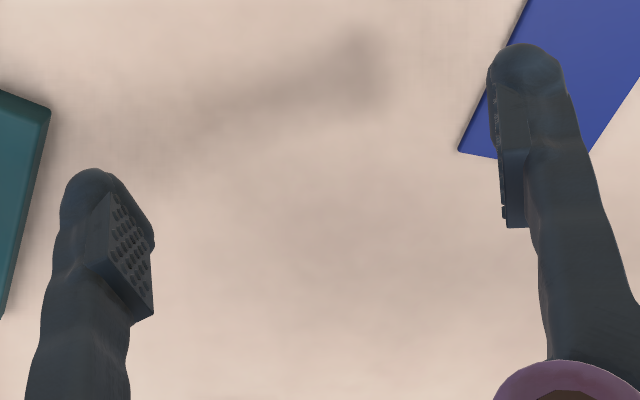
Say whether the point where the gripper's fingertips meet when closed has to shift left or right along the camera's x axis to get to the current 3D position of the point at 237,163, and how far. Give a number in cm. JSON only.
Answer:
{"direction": "left", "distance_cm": 2.7}

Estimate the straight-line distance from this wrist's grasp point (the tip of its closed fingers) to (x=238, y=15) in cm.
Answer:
5.2

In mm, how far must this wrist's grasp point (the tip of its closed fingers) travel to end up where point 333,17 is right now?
49

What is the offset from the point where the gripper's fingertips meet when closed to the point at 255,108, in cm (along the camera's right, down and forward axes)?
(-1.8, -1.9, 3.5)

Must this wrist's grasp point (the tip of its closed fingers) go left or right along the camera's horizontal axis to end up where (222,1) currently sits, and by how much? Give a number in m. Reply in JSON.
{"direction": "left", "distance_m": 0.026}

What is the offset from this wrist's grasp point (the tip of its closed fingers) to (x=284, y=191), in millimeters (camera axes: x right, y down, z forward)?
(-10, 10, 58)

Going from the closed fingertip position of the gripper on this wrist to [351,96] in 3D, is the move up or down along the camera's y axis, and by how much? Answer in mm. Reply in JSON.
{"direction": "up", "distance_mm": 23}

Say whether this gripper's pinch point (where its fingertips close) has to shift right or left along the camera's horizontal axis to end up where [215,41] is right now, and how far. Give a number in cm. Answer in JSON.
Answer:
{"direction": "left", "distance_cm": 2.9}

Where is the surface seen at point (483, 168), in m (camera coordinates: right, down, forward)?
(0.066, -0.013, 0.192)

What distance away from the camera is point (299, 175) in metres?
0.189

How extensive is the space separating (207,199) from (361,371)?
145 mm

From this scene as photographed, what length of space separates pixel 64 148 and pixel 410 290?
0.163m

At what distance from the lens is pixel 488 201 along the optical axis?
20.2 centimetres

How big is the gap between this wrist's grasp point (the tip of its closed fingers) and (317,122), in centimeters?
4.3

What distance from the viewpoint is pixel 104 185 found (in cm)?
12.6

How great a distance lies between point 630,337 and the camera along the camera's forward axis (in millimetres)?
60

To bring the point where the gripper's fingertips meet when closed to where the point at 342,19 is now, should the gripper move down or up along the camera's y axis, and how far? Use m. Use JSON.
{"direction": "up", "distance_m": 0.044}

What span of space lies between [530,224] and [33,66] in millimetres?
157

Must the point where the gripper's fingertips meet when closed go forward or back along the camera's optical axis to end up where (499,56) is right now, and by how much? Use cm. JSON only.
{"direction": "back", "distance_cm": 2.2}

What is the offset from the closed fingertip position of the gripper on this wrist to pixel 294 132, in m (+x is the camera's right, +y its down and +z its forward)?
(-0.005, -0.011, 0.042)
